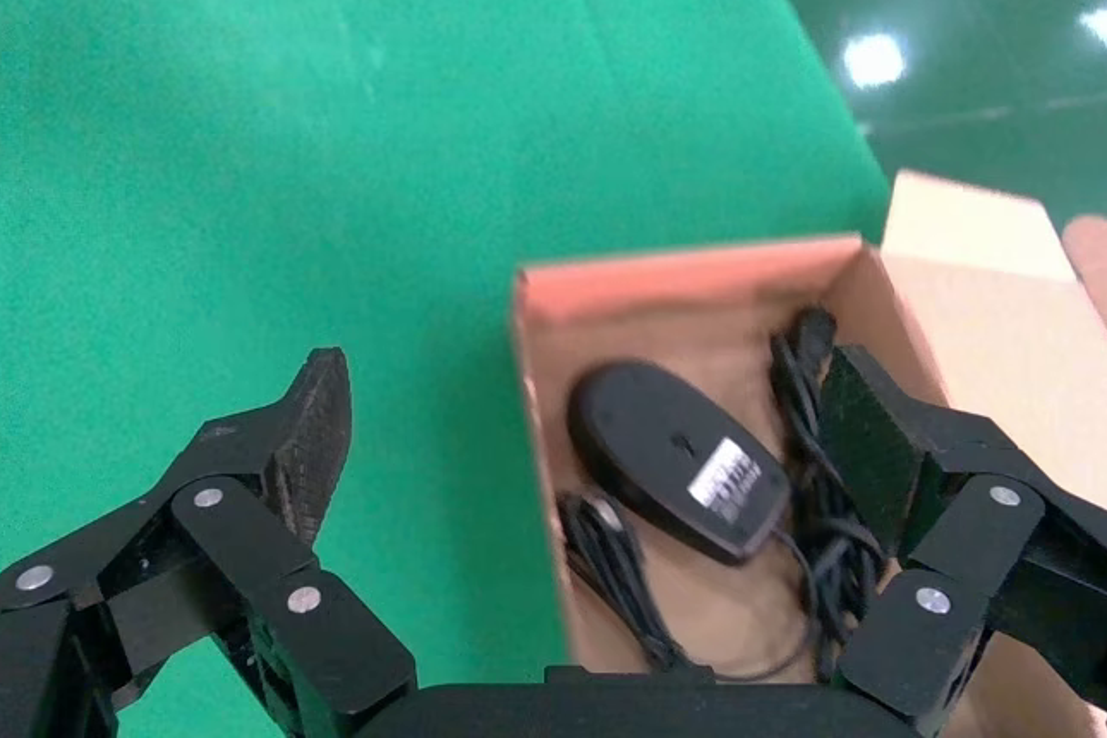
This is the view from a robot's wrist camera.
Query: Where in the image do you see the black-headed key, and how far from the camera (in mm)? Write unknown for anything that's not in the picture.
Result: unknown
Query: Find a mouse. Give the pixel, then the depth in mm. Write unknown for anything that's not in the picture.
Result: (680, 457), 338 millimetres
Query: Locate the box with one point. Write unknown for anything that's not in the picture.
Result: (670, 278)
